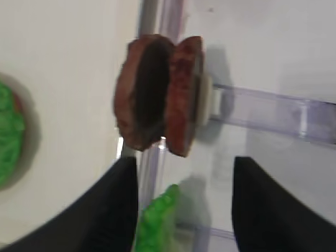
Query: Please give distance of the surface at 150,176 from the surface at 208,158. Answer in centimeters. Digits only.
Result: 5.4
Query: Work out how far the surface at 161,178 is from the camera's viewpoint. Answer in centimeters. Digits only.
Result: 31.9
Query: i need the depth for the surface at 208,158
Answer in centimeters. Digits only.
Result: 31.2
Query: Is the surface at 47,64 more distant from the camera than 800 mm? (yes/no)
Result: no
